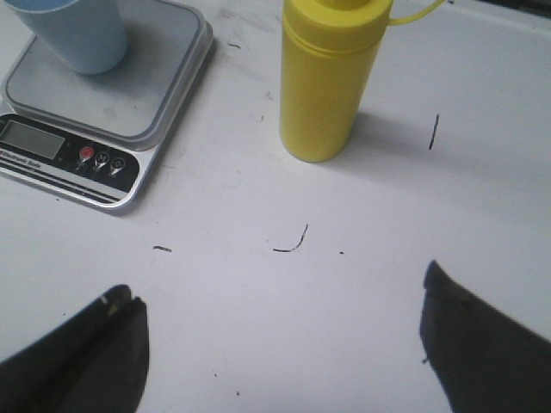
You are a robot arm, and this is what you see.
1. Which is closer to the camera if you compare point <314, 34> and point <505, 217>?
point <314, 34>
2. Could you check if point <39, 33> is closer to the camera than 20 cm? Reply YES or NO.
NO
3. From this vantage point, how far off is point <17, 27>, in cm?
43 cm
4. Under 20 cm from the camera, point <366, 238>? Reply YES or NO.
NO
